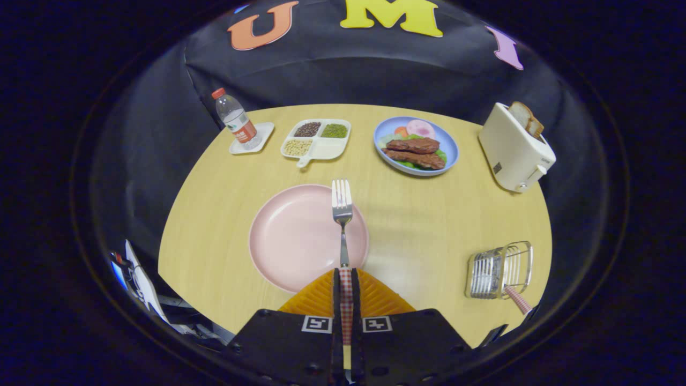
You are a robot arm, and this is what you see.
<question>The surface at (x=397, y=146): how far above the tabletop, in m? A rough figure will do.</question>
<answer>Its height is 0.04 m.</answer>
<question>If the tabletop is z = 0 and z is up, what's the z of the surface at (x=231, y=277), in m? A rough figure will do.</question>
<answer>It's 0.00 m up.</answer>
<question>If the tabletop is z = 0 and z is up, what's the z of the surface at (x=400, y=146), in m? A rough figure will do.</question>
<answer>It's 0.04 m up.</answer>
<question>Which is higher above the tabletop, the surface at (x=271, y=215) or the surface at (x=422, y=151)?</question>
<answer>It's the surface at (x=422, y=151).</answer>
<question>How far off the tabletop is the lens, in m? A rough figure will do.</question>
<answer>The camera is at 0.28 m.</answer>
